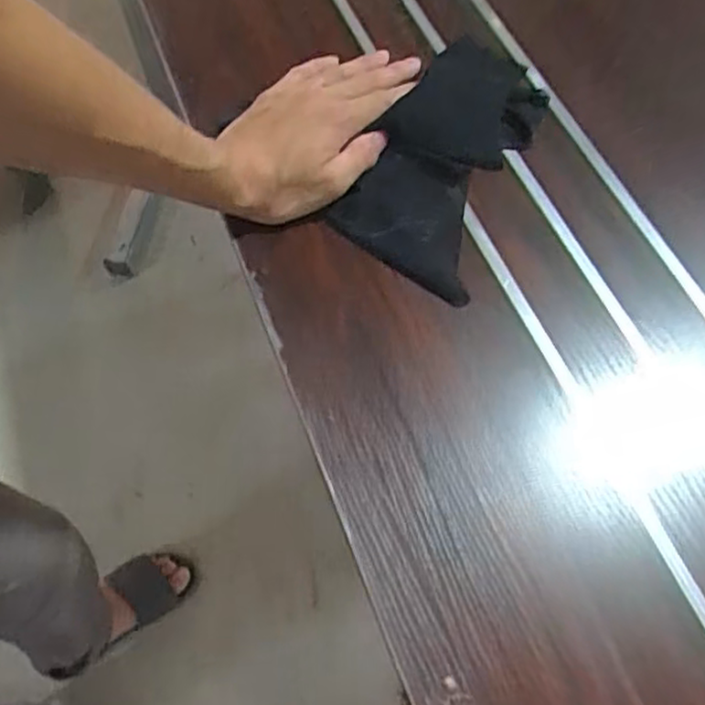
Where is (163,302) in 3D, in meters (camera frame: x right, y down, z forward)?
(-0.400, -0.106, 1.484)

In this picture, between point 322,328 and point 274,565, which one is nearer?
point 322,328

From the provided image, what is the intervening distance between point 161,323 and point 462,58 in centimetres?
112.0

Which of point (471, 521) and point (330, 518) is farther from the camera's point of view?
point (330, 518)

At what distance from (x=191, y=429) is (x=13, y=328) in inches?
18.89

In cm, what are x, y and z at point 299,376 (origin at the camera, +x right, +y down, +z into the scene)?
(-3.1, 1.4, 42.0)

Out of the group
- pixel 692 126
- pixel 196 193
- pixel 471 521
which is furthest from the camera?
pixel 692 126

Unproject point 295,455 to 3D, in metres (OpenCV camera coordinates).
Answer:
(-0.093, 0.170, 1.170)

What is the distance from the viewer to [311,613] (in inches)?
44.27

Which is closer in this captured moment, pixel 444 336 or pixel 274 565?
pixel 444 336

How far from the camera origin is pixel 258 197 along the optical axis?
447 mm

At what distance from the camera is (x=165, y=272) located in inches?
57.25

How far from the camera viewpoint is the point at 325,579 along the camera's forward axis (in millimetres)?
1127

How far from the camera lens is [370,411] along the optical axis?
40.4cm

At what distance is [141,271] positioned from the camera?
1462 mm

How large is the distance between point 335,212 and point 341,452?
16.3 centimetres

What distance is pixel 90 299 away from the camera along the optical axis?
59.58 inches

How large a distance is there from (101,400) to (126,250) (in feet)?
1.034

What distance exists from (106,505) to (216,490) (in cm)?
22.7

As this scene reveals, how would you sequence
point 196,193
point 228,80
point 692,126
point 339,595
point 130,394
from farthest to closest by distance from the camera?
point 130,394 > point 339,595 > point 692,126 > point 228,80 > point 196,193

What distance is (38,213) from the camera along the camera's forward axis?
1481 mm

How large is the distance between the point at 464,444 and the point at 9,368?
4.192 ft

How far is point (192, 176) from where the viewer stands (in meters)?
0.408
